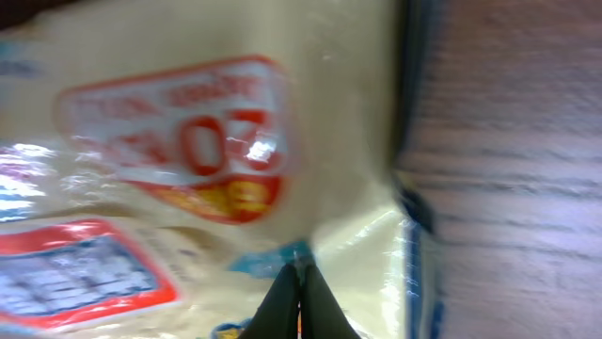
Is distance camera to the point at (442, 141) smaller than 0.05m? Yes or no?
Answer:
No.
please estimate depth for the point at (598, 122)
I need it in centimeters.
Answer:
Looks like 6.8cm.
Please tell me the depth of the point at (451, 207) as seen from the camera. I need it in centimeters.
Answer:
It's roughly 8.7cm from the lens.
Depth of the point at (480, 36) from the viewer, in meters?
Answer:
Depth: 0.066m.
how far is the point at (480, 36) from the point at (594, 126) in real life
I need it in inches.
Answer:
1.3in or so.
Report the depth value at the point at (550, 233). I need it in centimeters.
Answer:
Approximately 8.3cm.
